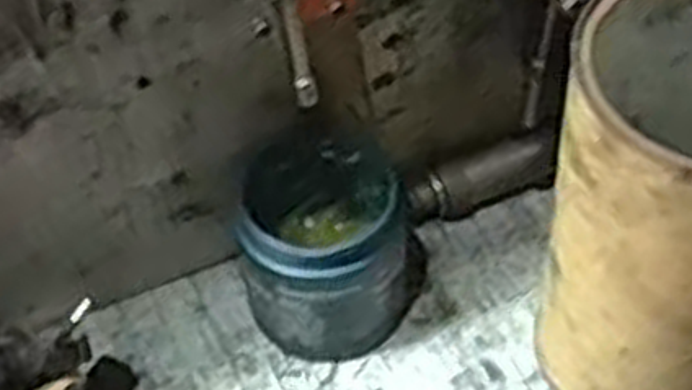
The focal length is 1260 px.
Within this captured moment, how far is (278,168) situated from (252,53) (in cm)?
9.7

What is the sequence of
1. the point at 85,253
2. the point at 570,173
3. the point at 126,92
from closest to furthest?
the point at 570,173
the point at 126,92
the point at 85,253

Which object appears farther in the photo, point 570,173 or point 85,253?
point 85,253

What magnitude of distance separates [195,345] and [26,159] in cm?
16.4

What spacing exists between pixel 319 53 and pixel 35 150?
15.3 cm

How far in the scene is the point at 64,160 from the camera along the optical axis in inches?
25.20

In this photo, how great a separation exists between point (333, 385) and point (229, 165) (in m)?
0.14

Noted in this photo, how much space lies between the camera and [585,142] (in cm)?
53.9

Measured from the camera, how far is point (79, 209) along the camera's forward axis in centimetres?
67.4

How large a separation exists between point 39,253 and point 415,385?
22.0cm

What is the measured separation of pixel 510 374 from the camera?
710 millimetres

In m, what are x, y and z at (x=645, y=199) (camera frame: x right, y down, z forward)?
(0.125, 0.002, 0.523)

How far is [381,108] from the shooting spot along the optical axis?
719 mm

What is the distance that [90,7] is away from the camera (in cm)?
57.6

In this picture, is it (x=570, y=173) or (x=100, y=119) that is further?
(x=100, y=119)

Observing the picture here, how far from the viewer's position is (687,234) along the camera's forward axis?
1.724 ft

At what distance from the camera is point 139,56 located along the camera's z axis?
2.016 feet

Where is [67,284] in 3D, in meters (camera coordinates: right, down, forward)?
(-0.157, 0.051, 0.715)

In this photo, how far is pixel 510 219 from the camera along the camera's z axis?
77.1cm

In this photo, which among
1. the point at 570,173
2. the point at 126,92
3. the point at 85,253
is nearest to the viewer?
the point at 570,173

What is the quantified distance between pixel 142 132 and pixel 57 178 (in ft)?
0.16

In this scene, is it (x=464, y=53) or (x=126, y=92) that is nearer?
(x=126, y=92)

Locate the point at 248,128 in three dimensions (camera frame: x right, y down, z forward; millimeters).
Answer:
(-54, -37, 695)
